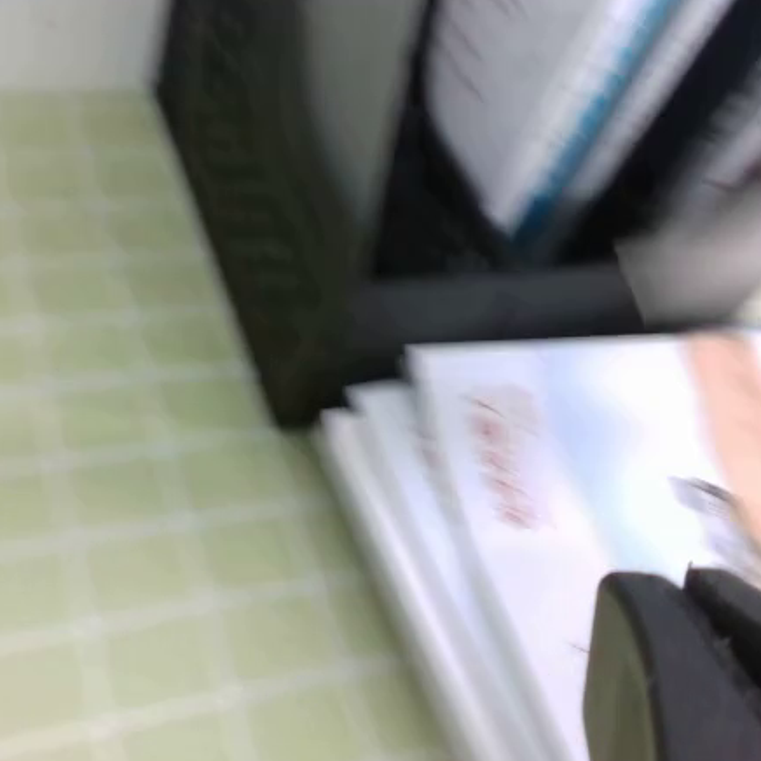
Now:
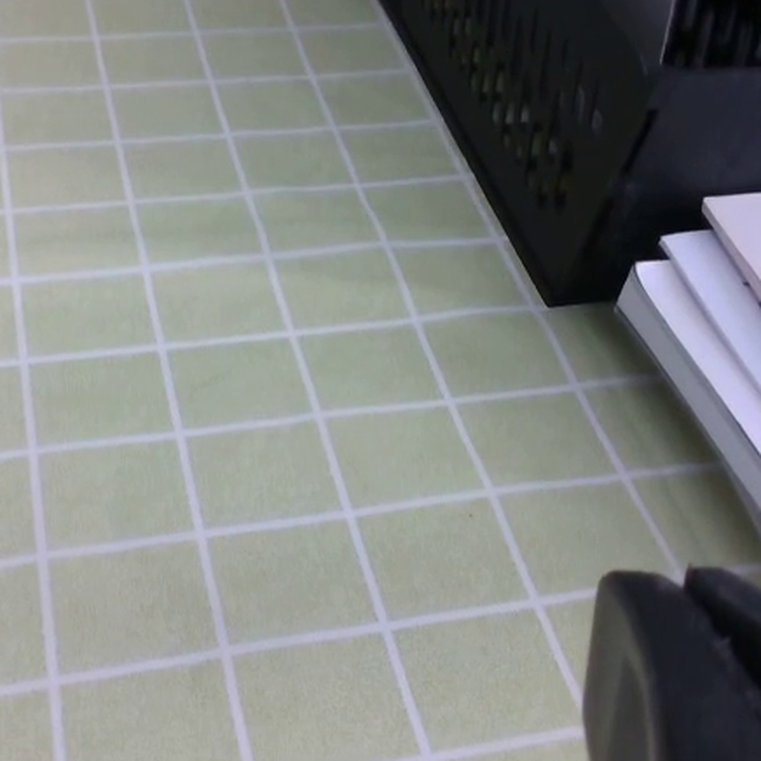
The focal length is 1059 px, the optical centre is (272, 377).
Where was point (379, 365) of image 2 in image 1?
[134, 489]
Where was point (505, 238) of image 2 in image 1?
[249, 365]
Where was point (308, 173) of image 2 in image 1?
[89, 304]
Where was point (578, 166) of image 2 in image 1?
[298, 334]
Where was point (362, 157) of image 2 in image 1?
[138, 289]
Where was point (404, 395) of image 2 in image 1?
[152, 516]
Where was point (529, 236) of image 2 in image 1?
[267, 373]
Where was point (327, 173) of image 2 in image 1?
[106, 304]
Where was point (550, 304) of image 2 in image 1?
[280, 433]
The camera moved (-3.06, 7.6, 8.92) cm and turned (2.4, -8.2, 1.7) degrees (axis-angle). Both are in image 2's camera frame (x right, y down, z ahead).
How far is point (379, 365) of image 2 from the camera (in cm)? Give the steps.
Match in image 1: (134, 489)
Lens distortion: small
Without the rotation = (134, 489) rotated by (-2.4, 8.2, -1.7) degrees = (290, 535)
Disparity in y = 535 - 365 = 170 px
Pixels from centre = 535 - 377 = 158 px
Depth = (focal length * move down - pixels from centre * move ahead) / disparity = (1059 * 7.6 - 158 * 8.92) / 170 = (8048.4 - 1409.36) / 170 = 6639.04 / 170 = 39.1 cm
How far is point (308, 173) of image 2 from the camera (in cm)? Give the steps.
Match in image 1: (89, 304)
Lens distortion: small
Without the rotation = (89, 304) rotated by (-2.4, 8.2, -1.7) degrees = (241, 352)
Disparity in y = 352 - 173 = 179 px
Pixels from centre = 352 - 377 = -25 px
Depth = (focal length * move down - pixels from centre * move ahead) / disparity = (1059 * 7.6 - (-25) * 8.92) / 179 = (8048.4 - (-223)) / 179 = 8271.4 / 179 = 46.2 cm
